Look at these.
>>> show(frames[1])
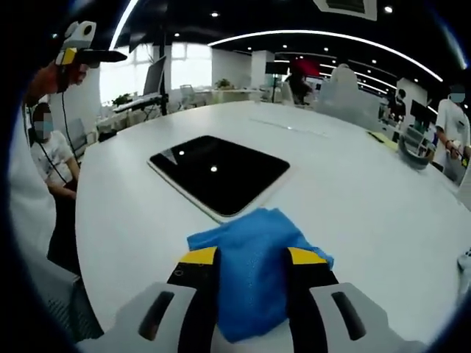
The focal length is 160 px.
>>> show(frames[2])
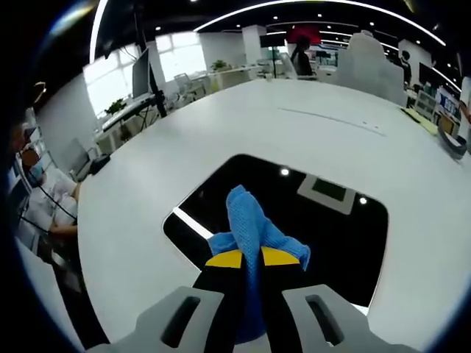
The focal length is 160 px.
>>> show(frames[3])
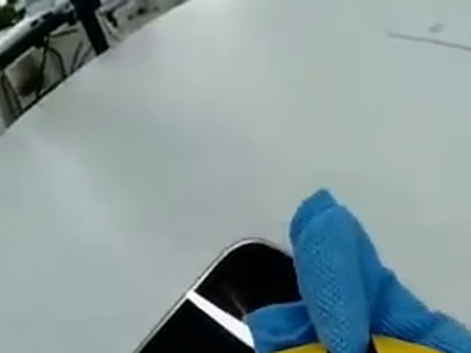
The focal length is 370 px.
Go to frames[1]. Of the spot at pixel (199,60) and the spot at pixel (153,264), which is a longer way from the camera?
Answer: Farther: the spot at pixel (199,60)
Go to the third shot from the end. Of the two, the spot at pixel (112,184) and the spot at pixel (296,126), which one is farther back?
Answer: The spot at pixel (296,126), I'd say.
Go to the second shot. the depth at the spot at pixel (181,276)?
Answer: Estimated at 4.7 in.
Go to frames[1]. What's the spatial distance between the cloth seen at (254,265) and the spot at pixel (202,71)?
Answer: About 234.8 in apart.
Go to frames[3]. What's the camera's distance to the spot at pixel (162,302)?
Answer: 6.9 in, roughly.
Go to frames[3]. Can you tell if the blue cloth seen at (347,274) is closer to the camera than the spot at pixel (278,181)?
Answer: Yes
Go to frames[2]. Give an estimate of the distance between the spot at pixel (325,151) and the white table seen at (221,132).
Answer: Somewhere around 8.4 in.
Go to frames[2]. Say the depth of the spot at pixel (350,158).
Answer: That's 7.9 in.
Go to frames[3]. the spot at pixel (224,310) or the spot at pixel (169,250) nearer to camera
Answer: The spot at pixel (224,310) is nearer the lens.
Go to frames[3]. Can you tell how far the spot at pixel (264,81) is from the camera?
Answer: The camera is 11.8 in from the spot at pixel (264,81).
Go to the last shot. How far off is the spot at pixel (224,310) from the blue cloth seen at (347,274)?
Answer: approx 2.5 in
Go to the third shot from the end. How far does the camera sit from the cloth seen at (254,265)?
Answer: Somewhere near 3.9 in.
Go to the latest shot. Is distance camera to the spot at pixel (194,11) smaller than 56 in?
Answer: Yes
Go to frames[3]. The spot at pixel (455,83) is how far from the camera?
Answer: It's 8.6 in away.
